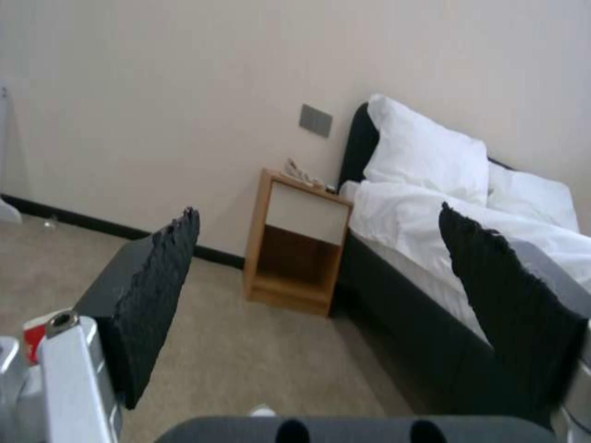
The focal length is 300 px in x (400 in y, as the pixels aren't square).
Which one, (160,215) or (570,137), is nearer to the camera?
(160,215)

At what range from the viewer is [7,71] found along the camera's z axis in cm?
127.2

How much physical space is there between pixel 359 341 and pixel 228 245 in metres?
0.77

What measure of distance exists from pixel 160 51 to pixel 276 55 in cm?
54.7

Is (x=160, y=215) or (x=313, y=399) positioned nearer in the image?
(x=313, y=399)

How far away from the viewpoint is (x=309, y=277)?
1.60 metres

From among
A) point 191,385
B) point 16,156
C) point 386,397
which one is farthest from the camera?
point 16,156

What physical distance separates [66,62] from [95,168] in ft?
1.17

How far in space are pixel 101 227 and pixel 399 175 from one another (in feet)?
4.80

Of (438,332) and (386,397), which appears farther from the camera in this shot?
(386,397)

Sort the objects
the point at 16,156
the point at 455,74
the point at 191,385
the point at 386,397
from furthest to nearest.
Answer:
the point at 455,74
the point at 16,156
the point at 386,397
the point at 191,385

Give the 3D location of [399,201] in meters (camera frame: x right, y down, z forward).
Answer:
(0.376, -0.054, 1.085)

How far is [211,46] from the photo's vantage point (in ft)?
4.72

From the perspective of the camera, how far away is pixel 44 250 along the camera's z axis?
1153 mm

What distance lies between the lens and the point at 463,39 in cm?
170.3

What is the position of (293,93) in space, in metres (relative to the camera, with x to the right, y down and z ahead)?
(-0.014, -0.503, 1.565)

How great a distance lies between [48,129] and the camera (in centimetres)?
133.9

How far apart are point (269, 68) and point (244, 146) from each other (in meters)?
0.33

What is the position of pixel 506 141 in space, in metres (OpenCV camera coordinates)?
(1.341, -0.381, 1.889)

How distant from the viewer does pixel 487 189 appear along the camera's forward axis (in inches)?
63.00

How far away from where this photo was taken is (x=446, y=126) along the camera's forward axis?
5.867 feet

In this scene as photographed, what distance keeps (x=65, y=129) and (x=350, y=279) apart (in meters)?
1.40

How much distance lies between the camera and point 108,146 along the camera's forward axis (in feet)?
4.61
